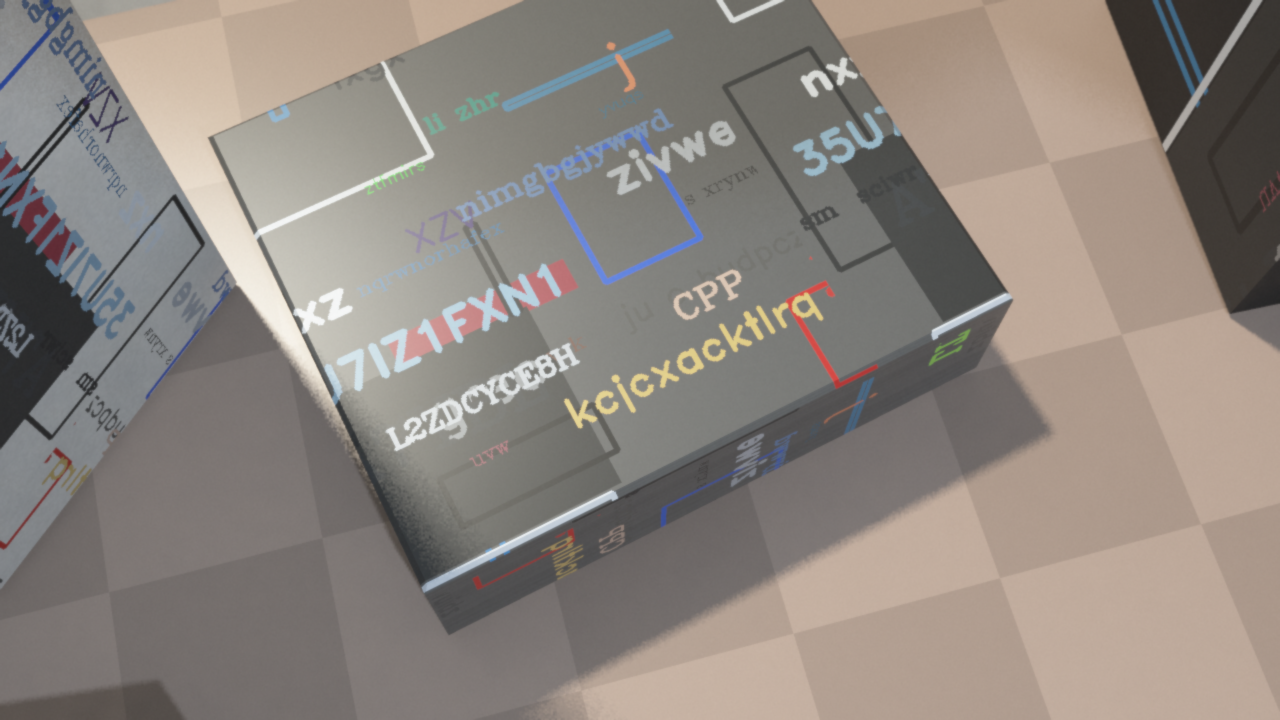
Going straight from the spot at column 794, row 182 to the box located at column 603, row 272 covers 3 cm.
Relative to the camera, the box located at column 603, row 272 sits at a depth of 20 cm.
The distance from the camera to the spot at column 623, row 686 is 20 cm.
